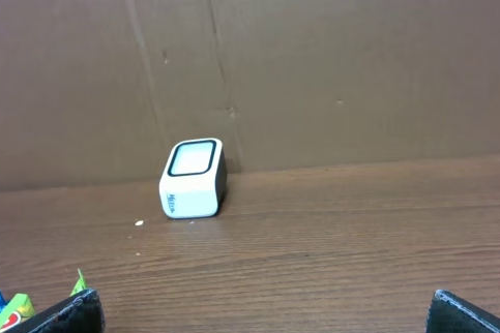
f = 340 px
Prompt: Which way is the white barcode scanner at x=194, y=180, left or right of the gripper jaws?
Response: Left, no doubt.

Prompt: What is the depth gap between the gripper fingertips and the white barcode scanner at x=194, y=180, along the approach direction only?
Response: Close to 15.2 in.

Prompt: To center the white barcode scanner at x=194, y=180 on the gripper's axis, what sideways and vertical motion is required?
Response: It's 4.2 in to the left and 5.2 in down in the gripper's frame.

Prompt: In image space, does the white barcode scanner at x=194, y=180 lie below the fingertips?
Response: No.

